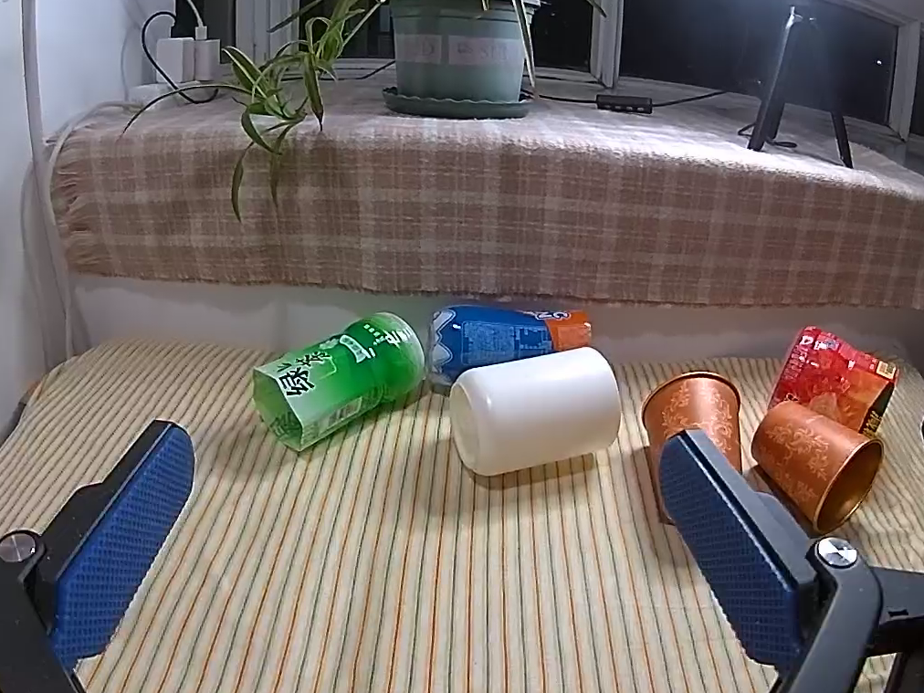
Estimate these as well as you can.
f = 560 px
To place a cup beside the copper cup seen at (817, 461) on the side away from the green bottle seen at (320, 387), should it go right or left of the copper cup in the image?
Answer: right
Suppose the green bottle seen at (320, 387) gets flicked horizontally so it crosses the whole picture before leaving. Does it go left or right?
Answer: right
